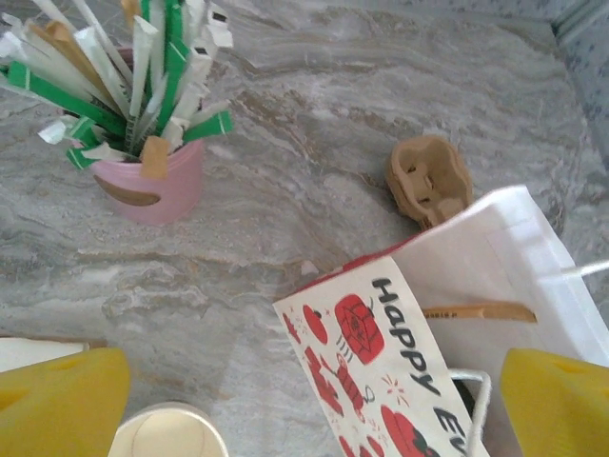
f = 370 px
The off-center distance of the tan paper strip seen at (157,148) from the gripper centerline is 4 inches left.
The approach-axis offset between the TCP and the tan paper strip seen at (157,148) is 6 inches.
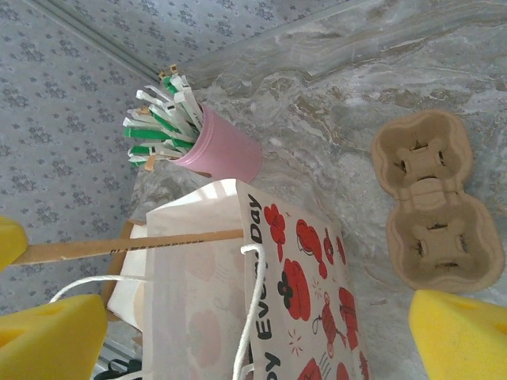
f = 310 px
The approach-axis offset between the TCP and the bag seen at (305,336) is 5 inches.
